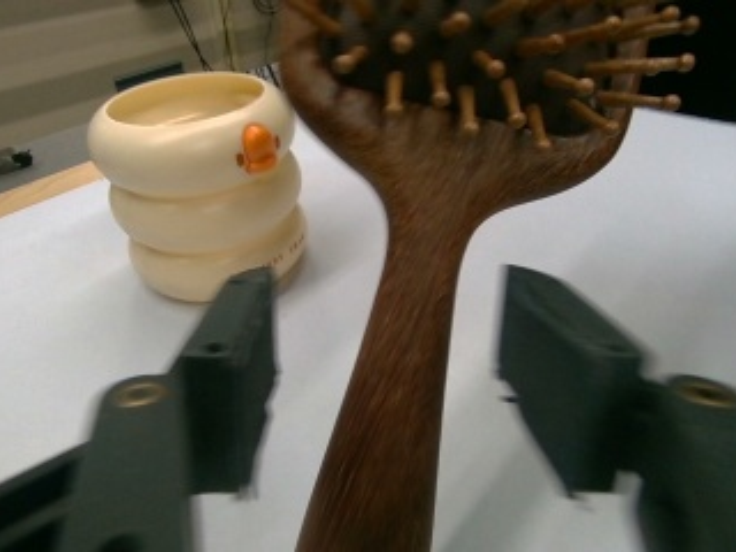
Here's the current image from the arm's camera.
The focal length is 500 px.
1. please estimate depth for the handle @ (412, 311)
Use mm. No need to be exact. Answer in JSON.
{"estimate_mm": 89}
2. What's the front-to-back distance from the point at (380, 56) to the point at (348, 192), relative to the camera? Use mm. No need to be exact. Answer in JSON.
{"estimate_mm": 255}
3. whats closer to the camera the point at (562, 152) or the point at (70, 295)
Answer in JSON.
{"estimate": "point at (562, 152)"}
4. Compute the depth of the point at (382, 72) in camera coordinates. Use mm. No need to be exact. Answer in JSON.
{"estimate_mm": 109}
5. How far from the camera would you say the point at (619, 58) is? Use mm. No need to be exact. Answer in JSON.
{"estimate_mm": 109}
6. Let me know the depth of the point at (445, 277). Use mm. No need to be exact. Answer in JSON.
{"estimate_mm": 96}
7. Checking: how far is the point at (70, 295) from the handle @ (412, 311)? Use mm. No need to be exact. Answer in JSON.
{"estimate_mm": 262}
